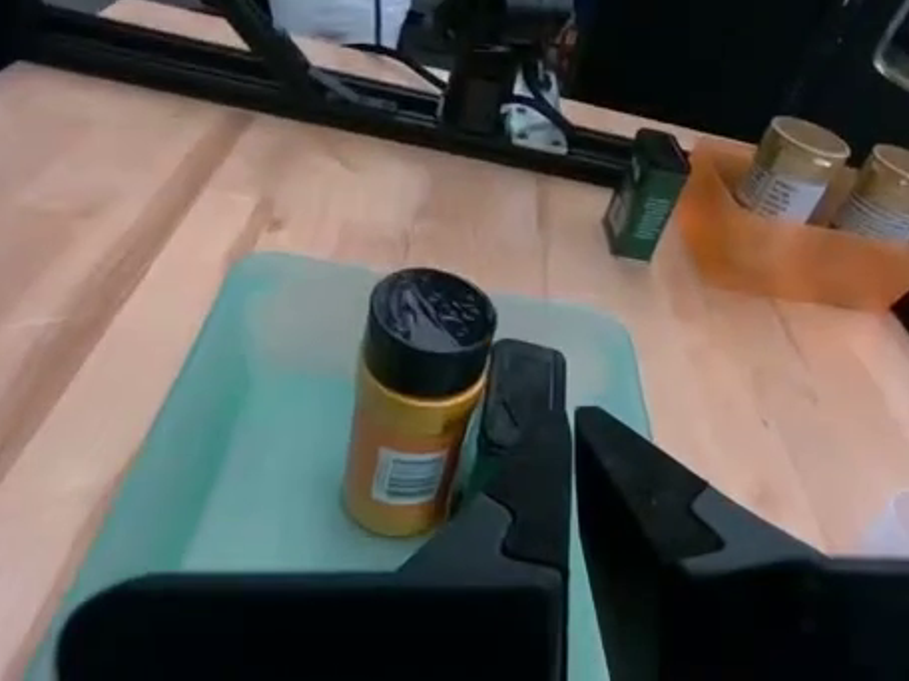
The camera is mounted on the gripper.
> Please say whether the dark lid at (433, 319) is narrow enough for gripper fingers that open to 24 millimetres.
No.
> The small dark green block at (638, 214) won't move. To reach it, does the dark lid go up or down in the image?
Up.
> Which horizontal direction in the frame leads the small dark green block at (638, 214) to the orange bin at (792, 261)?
Right.
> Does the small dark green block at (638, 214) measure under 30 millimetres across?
No.
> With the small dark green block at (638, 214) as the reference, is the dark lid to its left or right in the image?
Left.
